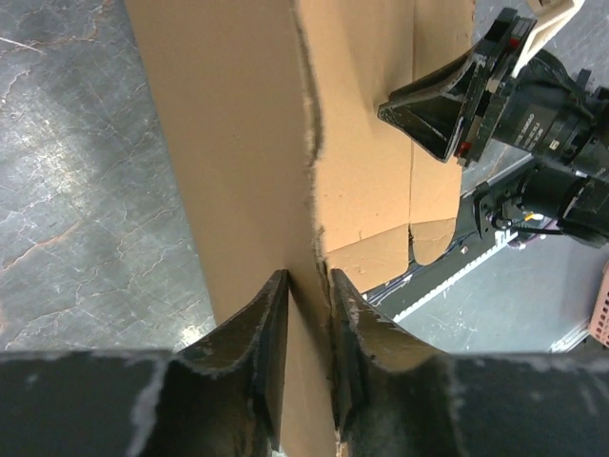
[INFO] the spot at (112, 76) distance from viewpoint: 0.251 meters
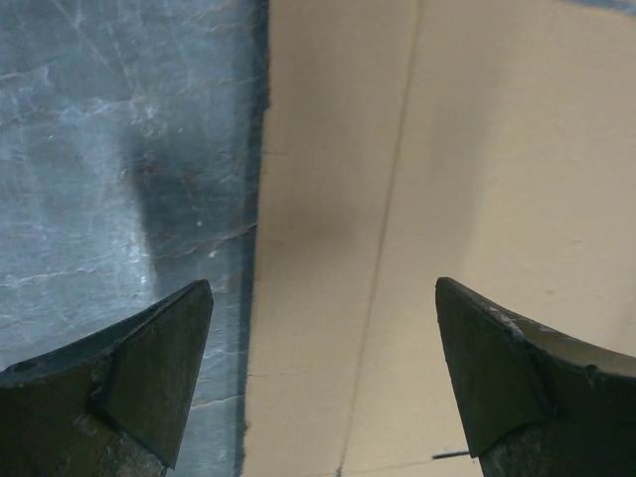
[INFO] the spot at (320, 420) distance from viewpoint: 0.209 meters
